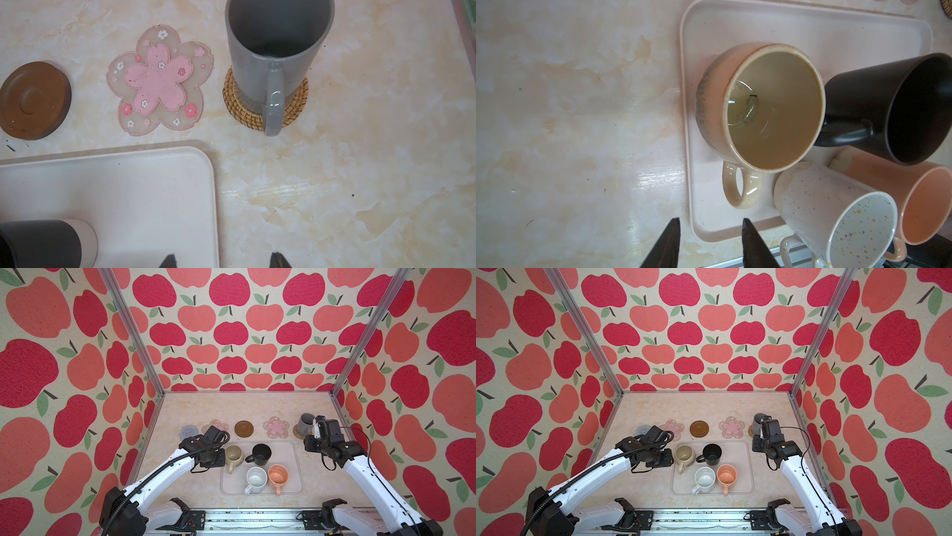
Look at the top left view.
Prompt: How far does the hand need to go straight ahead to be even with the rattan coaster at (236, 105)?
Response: ~19.9 centimeters

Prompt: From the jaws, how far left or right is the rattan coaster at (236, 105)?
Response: 2.1 centimeters right

